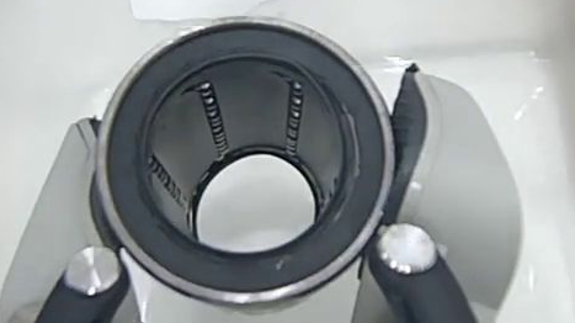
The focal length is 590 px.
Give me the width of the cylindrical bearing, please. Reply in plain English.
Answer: 5.1 cm or so.
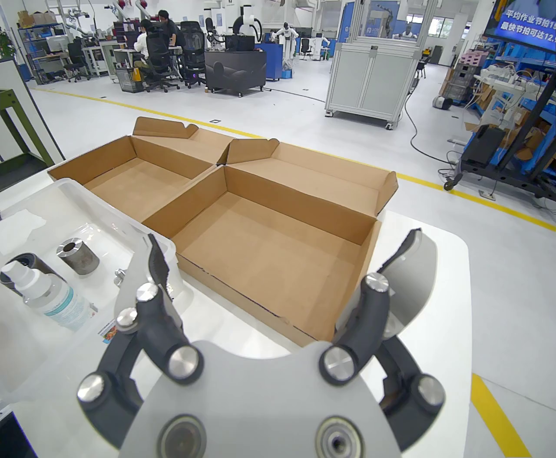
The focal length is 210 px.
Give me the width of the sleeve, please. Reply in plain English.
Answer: 3.8 cm or so.
